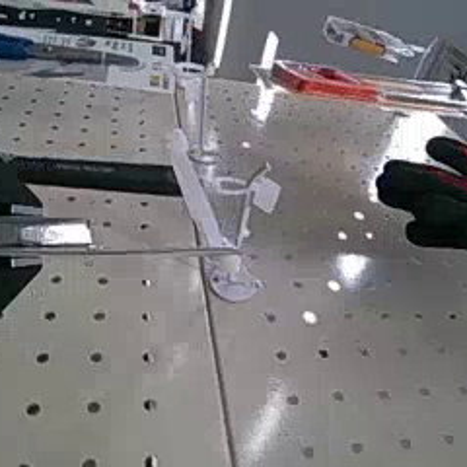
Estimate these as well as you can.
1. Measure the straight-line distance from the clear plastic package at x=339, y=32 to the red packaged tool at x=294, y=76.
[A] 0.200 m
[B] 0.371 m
[A]
